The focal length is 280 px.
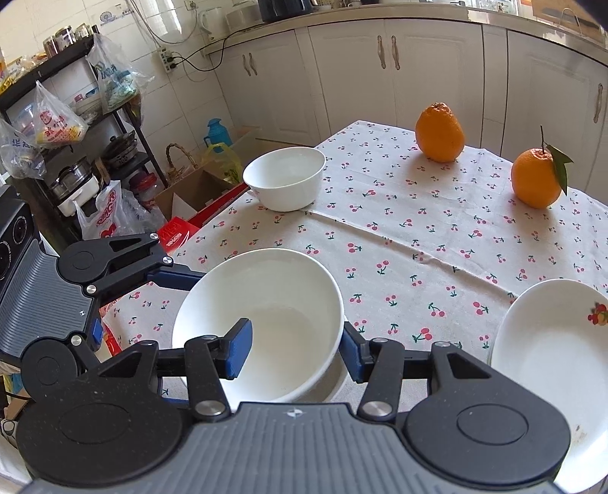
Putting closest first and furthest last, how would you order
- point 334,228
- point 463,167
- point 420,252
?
1. point 420,252
2. point 334,228
3. point 463,167

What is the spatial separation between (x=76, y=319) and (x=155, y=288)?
20.8 cm

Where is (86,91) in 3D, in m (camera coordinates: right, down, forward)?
(-1.133, -0.925, 1.013)

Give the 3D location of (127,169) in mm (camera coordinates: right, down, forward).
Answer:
(-857, -472, 1218)

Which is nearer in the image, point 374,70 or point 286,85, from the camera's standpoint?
point 374,70

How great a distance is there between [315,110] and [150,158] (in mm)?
872

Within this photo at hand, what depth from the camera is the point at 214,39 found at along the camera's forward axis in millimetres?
1302

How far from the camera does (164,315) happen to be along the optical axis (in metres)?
0.302

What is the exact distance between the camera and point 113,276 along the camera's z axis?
16.7cm

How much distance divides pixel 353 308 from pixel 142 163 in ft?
4.568

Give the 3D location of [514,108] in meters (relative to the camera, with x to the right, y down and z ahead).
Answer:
(0.741, -0.517, 0.631)

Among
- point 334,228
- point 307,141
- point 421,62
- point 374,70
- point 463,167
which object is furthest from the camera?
point 307,141

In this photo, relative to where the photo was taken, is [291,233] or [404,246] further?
[291,233]

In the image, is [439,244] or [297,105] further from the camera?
[297,105]

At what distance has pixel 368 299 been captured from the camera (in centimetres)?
26.2

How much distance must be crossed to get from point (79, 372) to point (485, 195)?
46.2cm

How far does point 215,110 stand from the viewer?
1665 millimetres

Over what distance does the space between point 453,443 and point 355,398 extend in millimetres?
172

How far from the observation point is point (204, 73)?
1.468m

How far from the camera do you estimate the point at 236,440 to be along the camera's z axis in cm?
4.5

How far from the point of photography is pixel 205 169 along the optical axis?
3.489 feet

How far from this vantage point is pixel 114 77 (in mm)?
828

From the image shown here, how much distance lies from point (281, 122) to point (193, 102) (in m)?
0.607
